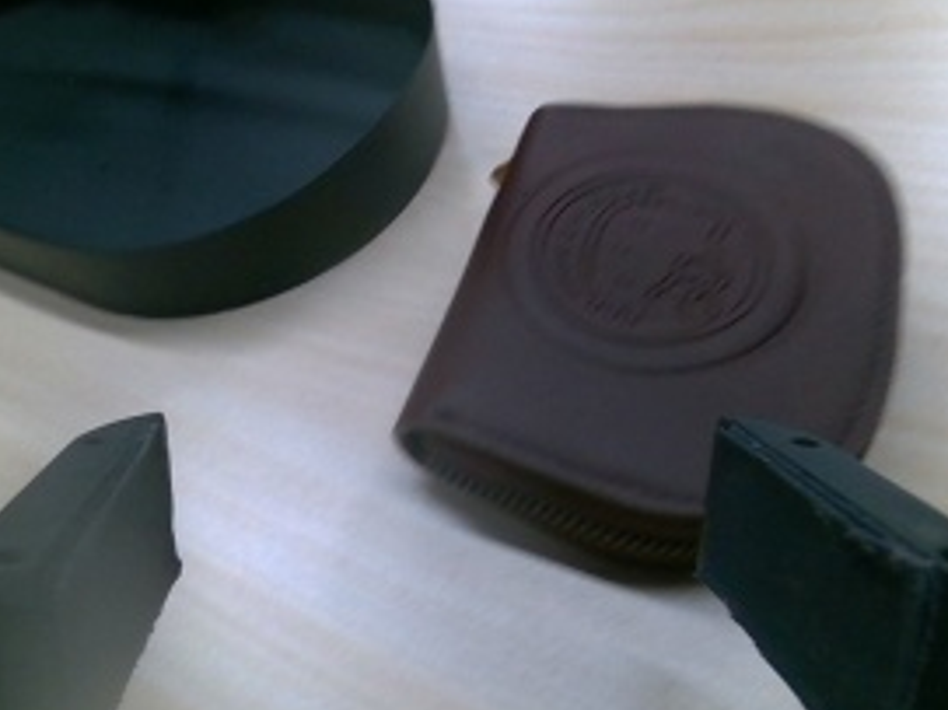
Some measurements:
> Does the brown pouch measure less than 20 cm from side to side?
Yep
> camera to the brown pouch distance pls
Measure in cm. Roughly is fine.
15
